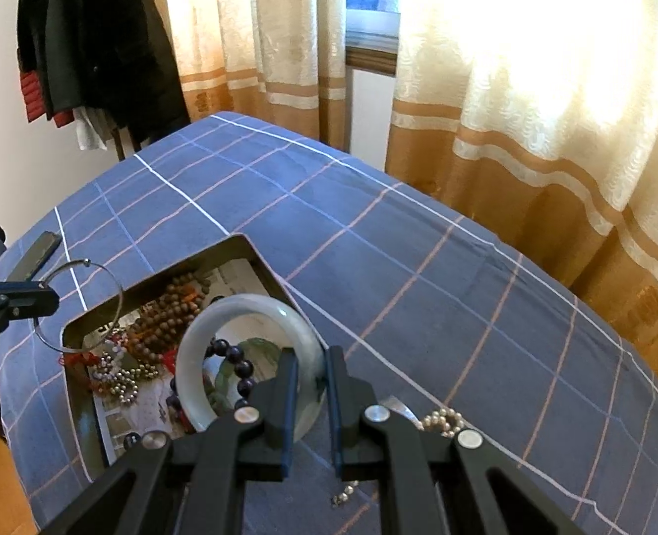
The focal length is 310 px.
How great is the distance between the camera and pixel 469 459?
58mm

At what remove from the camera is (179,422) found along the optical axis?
0.194m

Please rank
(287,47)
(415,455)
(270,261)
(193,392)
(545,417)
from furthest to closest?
(287,47) → (270,261) → (545,417) → (193,392) → (415,455)

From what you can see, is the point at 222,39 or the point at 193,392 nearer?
the point at 193,392

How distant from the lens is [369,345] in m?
0.243

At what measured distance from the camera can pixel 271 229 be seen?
1.070 ft

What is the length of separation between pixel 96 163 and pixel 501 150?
5.219 ft

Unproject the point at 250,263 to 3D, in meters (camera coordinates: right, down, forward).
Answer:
(-0.076, -0.004, 0.289)

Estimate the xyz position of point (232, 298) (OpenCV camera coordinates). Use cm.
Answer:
(-4.3, 1.4, 13.1)

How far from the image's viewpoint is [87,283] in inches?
10.80

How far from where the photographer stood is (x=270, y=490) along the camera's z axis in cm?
16.8

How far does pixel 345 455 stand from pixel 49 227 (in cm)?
55.8

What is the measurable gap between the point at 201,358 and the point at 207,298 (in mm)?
144

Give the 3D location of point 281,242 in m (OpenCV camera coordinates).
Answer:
(-0.049, -0.026, 0.314)

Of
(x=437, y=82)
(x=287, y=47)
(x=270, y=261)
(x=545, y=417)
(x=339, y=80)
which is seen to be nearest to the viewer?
(x=545, y=417)

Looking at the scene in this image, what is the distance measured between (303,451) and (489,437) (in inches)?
5.77

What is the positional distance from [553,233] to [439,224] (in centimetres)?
46.0

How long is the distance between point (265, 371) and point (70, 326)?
0.610 ft

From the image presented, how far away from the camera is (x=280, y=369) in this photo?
10.0 centimetres

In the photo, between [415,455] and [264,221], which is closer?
[415,455]

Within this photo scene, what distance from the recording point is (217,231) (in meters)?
0.324

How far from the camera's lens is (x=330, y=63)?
655 millimetres
